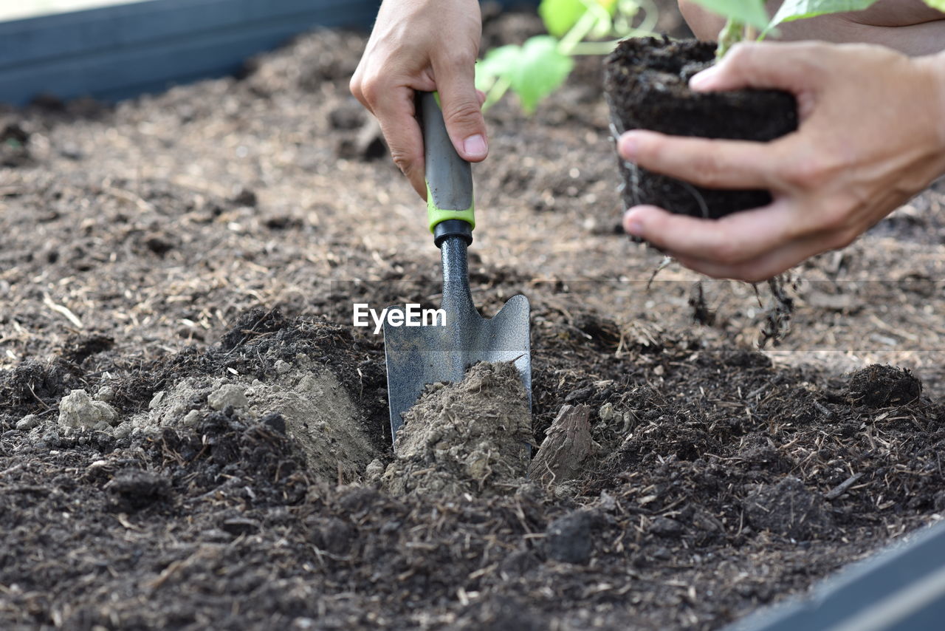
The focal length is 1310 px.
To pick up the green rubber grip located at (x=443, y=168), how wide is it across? 27 mm
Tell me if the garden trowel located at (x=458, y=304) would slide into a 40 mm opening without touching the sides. no
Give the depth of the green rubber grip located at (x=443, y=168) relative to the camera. 779 mm
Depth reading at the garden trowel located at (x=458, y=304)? 772 mm
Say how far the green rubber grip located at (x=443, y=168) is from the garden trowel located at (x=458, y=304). 82 mm
